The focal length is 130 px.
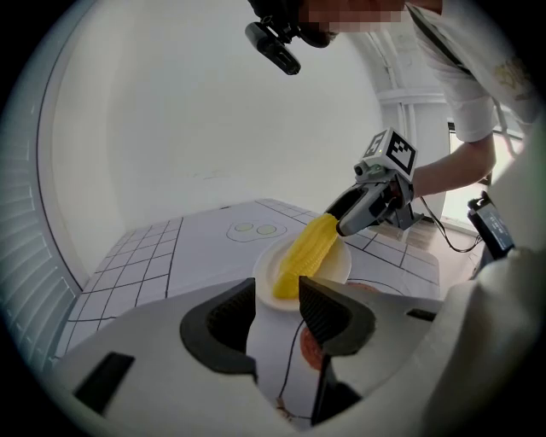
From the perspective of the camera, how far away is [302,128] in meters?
0.605

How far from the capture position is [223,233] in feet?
0.962

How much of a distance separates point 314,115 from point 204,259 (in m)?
0.869

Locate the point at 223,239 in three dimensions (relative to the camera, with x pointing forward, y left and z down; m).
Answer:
(0.267, 0.113, 0.048)

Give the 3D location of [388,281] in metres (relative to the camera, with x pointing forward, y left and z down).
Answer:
(0.133, -0.158, 0.089)

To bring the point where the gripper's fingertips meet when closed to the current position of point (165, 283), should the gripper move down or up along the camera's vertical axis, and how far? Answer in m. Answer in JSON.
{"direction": "down", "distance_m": 0.045}

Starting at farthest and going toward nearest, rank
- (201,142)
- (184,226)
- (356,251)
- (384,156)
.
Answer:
(201,142)
(184,226)
(356,251)
(384,156)

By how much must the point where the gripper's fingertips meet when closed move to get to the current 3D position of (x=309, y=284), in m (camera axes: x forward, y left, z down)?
(-0.029, -0.016, -0.007)

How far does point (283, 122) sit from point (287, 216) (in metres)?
0.486

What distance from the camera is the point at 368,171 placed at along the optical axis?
0.611ft

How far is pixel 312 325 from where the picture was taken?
0.071 m

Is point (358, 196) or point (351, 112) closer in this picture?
point (358, 196)

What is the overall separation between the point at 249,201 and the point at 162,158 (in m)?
0.377

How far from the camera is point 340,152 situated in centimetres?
84.4

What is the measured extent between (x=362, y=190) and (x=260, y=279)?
0.211 metres

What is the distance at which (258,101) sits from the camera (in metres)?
0.445

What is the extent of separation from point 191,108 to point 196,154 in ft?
0.569

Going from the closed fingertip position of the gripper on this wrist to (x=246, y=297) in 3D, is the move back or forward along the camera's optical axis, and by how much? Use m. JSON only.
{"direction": "back", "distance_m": 0.031}

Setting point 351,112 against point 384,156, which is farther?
point 351,112

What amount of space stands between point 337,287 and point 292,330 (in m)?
0.074

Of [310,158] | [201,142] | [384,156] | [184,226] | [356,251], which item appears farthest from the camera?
[310,158]

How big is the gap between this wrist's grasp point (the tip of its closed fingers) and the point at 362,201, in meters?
0.145

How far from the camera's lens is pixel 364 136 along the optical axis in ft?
3.361

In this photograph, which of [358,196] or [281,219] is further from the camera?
[281,219]

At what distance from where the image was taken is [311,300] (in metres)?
0.075

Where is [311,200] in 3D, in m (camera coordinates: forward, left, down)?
(0.789, -0.233, -0.109)

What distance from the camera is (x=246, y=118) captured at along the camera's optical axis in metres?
0.448
